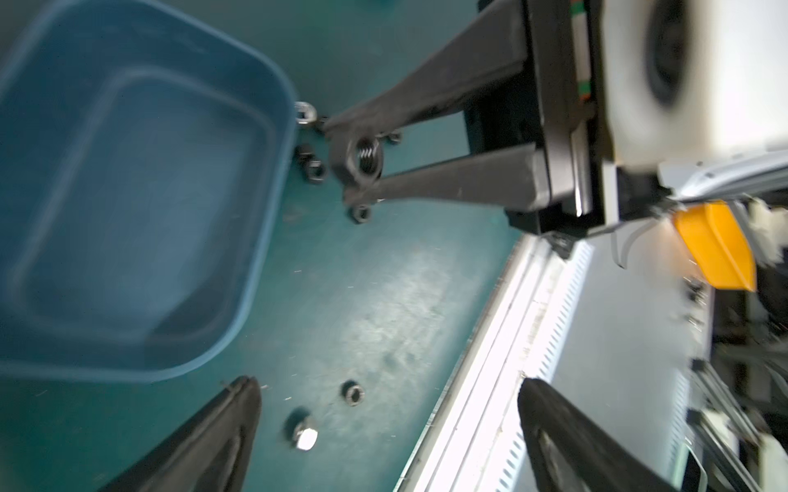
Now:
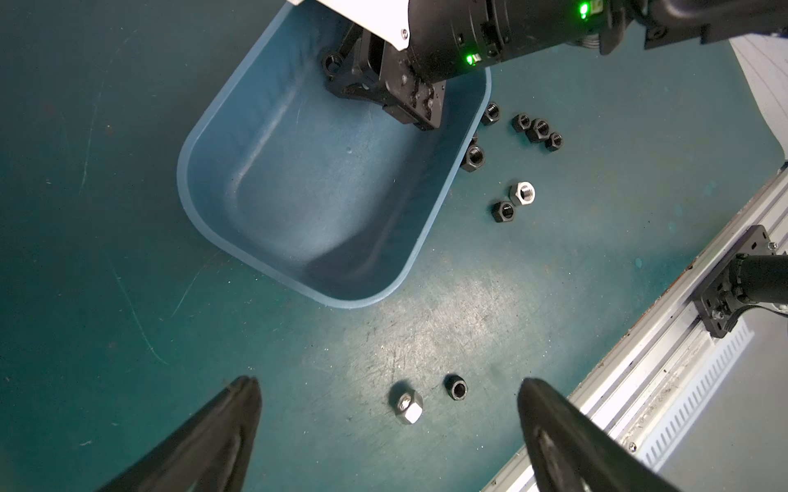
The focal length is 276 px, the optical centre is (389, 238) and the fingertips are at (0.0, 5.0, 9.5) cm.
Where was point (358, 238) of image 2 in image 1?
[207, 286]
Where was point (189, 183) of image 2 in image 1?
out of view
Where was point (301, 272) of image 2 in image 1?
[140, 348]
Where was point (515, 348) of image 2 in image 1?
[403, 333]
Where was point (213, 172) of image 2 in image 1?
out of view
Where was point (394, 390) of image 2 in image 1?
[288, 423]
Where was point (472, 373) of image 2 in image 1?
[367, 373]
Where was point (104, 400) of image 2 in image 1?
out of view
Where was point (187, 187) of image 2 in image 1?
out of view
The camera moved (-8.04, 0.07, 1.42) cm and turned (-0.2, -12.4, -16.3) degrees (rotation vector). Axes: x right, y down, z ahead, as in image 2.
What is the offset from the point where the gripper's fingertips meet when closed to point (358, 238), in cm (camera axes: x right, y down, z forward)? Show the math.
In image 1: (207, 286)
Lens distortion: small
With the camera's turn undone = (207, 286) rotated by (0.2, 12.4, 16.3) degrees = (277, 240)
Disparity in x = 277 - 358 = -81 px
Pixels from centre = 277 - 389 = -112 px
Depth = (focal length × move right - pixels from centre × move ahead) / disparity = (276 × (-8.04) - (-112) × 1.42) / (-81) = (-2219.04 - (-159.04)) / (-81) = -2060 / (-81) = 25.4 cm
Right of the camera = (x - centre x) × depth / focal length = (358 - 389) × 25.4 / 276 = -2.9 cm
Down from the camera = (y - centre y) × depth / focal length = (238 - 238) × 25.4 / 276 = 0.0 cm
Offset = (right, down, depth) - fingertips = (-2.9, 0.0, 25.4) - (0.0, 5.0, 9.5) = (-2.9, -5.0, 15.9) cm
Is that point where the fingertips would close? no
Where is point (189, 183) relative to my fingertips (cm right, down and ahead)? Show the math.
In image 1: out of view, so can't triangulate
Estimated depth ≈ 16.9 cm
Right of the camera ≈ -12.3 cm
Down from the camera ≈ -3.2 cm
Offset = (right, down, depth) - fingertips = (-12.3, -3.2, 16.9) - (0.0, 5.0, 9.5) = (-12.3, -8.2, 7.4) cm
Is that point where the fingertips would close? no
